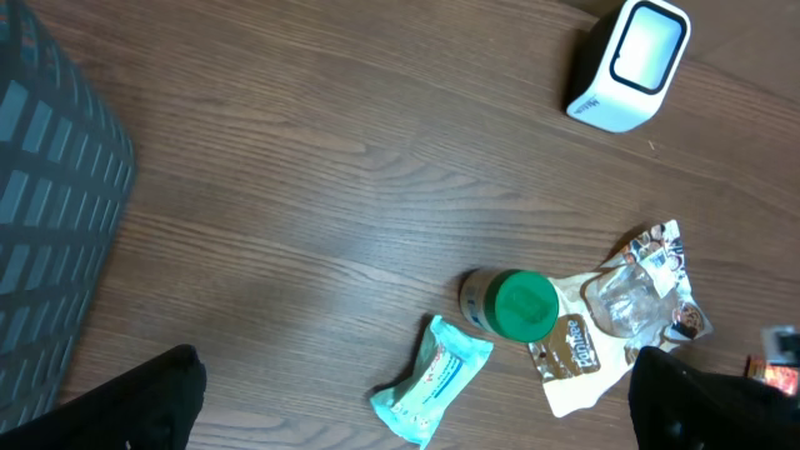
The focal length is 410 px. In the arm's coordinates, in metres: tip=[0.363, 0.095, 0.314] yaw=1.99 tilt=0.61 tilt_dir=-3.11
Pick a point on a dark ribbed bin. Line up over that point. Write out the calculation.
Dark ribbed bin: pixel (68, 169)
Where the gripper would land: (318, 291)
Gap right in the picture ≈ -0.163 m
Gap up in the picture ≈ 0.084 m
Picture right, in the arm's axes = (cos(yaw), sin(yaw)) = (cos(1.99), sin(1.99)) = (-0.407, 0.913)
Picture up, in the arm's axes = (-sin(yaw), cos(yaw)) = (-0.913, -0.407)
Move = gap right × picture right + gap up × picture up = -0.163 × (-0.407, 0.913) + 0.084 × (-0.913, -0.407) = (-0.010, -0.183) m
Goal = tip + move = (0.363, 0.095) + (-0.010, -0.183) = (0.353, -0.088) m
Distance to move = √((-0.010)² + (-0.183)²) = 0.183 m
Lined up before moving (within 0.02 m)? 0.183 ≥ 0.02, so no
